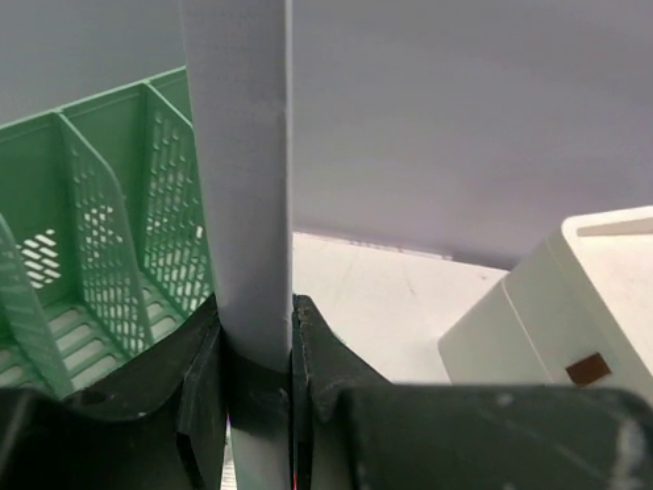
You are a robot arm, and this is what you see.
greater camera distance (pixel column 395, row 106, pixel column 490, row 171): pixel column 490, row 171
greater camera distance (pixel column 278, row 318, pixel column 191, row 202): pixel column 191, row 202
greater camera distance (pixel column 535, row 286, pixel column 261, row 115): pixel column 535, row 286
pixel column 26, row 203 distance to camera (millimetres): 416
